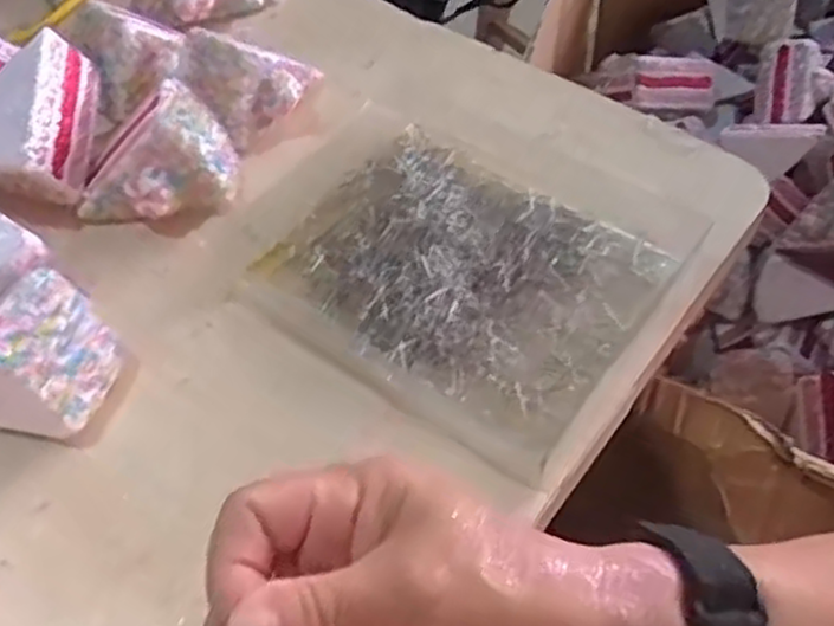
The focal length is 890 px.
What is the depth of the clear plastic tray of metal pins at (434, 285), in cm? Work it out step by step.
Opposite edges: (327, 191), (607, 373)
Physical span ≈ 18.0 cm
Span in the image = √((607 - 327)² + (373 - 191)²) = 334 px
Depth = focal length · physical span / span in the image = 890 · 18.0 / 334 = 48.0 cm
